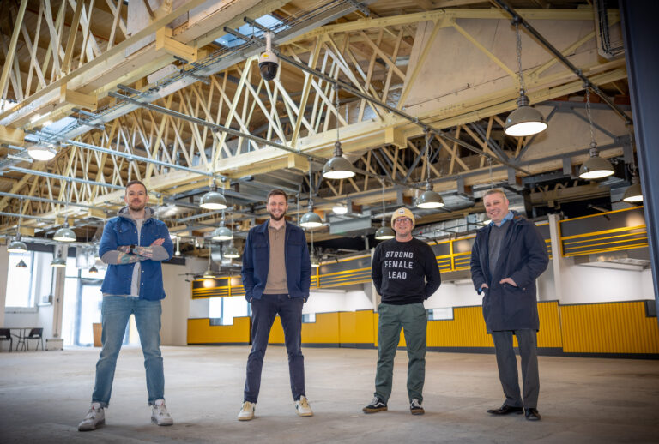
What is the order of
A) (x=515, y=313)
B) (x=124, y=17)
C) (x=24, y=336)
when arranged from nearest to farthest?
(x=515, y=313) → (x=124, y=17) → (x=24, y=336)

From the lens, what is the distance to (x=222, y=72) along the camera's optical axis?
11.1 m

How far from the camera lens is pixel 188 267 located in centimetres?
2656

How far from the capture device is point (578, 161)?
35.4 feet

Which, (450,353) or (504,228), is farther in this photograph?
(450,353)

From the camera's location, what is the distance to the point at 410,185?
512 inches

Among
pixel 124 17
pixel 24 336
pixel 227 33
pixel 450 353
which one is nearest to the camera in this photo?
pixel 227 33

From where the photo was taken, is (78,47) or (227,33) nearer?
(227,33)

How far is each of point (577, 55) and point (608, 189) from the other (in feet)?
24.1

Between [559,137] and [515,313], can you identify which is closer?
[515,313]

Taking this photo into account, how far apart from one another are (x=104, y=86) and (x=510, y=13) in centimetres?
572

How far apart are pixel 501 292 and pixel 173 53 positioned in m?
4.67

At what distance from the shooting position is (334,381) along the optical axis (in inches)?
268

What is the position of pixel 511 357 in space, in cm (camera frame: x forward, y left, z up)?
(393, -140, -104)

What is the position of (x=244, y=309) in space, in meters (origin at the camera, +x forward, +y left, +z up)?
(24.55, 4.11, -4.23)

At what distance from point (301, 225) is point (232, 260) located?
40.4 feet

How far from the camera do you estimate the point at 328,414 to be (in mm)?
3982

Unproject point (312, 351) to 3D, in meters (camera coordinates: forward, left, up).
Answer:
(16.17, 0.53, -4.12)

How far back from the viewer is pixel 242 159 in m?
10.9

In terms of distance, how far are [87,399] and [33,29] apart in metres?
7.90

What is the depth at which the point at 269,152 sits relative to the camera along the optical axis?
34.2 feet

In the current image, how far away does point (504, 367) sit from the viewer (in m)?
3.90

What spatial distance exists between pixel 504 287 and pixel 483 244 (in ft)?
1.37
